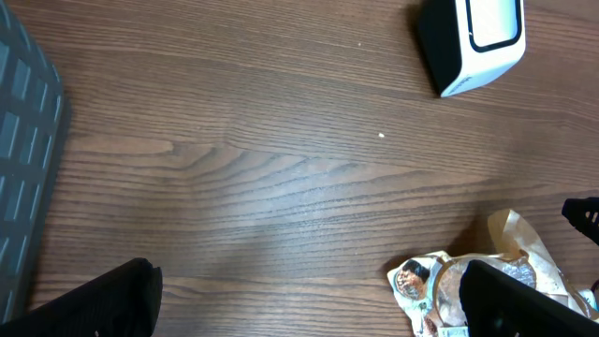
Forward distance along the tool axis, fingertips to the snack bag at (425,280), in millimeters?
148 mm.
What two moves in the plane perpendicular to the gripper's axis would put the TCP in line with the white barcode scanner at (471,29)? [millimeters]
Right by 171 mm, up by 66 mm.
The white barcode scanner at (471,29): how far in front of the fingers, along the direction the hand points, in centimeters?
26.3 cm.
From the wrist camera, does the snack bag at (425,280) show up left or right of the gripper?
Right.
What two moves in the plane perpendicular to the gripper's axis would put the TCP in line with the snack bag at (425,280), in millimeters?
Right by 123 mm, down by 156 mm.
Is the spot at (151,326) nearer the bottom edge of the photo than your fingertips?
Yes.
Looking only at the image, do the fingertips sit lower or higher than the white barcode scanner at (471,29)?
Lower.
